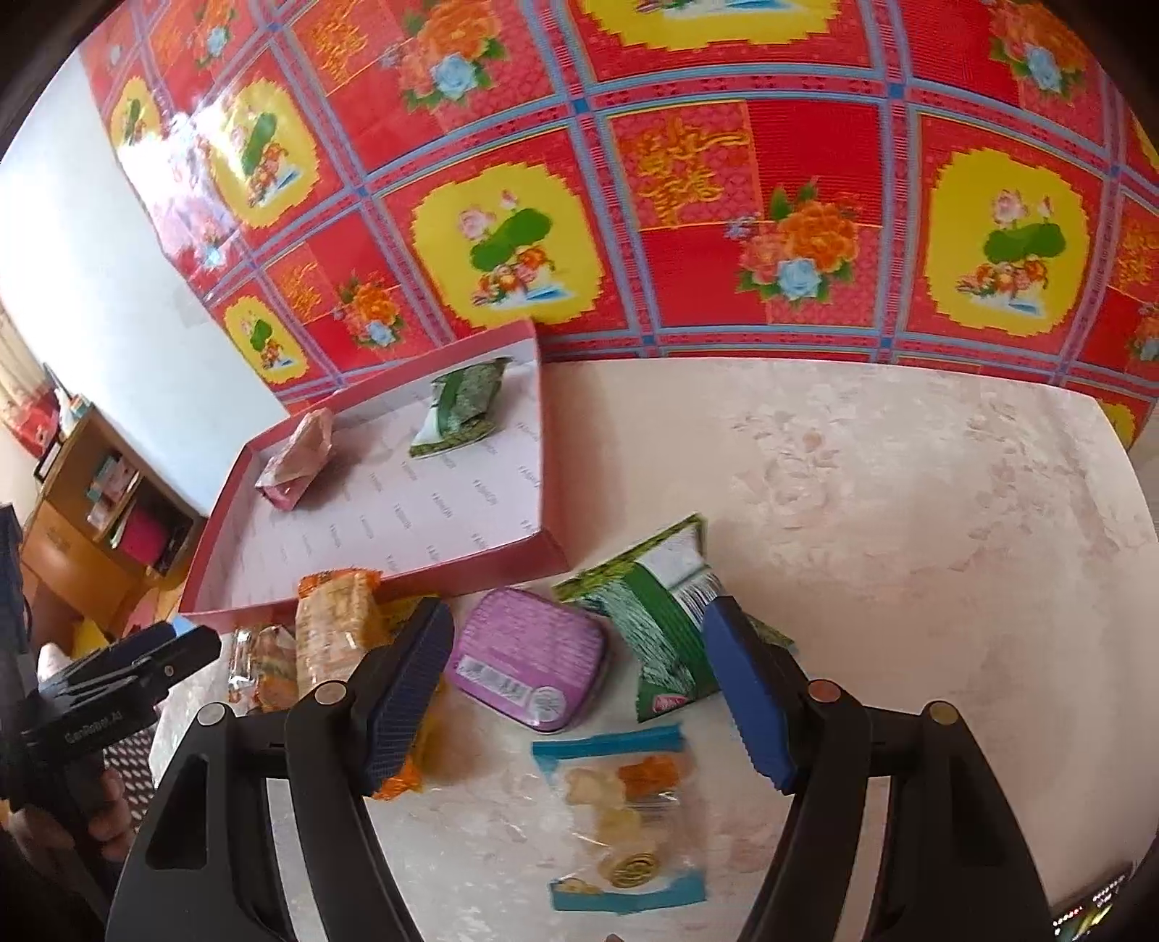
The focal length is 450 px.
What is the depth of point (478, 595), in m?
0.192
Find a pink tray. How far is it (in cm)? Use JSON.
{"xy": [537, 555], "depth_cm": 17.3}
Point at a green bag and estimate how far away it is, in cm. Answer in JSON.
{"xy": [653, 617], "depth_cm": 13.5}
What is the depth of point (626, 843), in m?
0.103
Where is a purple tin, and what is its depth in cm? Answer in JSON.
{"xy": [529, 667], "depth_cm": 14.8}
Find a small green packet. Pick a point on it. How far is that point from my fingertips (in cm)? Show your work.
Where the fingertips would meet: at (585, 608), depth ~ 12.9 cm
Small green packet: at (457, 410), depth ~ 24.0 cm
Forward = object depth - fingertip depth = 24.0 - 12.9 = 11.1 cm
Right of the fingertips ~ -7.0 cm
Down from the fingertips ~ -7.9 cm
Straight-line distance = sqrt(forward**2 + right**2 + down**2) = sqrt(11.1**2 + (-7.0)**2 + (-7.9)**2) = 15.3 cm
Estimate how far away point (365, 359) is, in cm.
33.8
